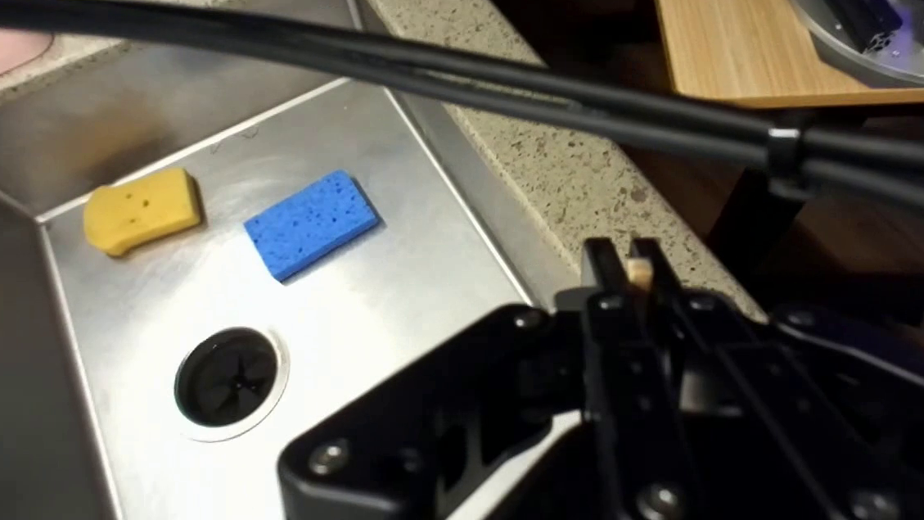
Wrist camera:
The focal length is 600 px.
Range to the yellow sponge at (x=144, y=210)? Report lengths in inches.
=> 23.3 in
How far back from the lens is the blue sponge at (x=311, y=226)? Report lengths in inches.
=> 23.0 in
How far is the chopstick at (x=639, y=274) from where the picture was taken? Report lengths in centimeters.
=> 15.6 cm
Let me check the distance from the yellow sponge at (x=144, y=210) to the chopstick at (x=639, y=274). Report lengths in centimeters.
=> 59.1 cm
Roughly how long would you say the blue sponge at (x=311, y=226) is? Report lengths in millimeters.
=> 113 mm
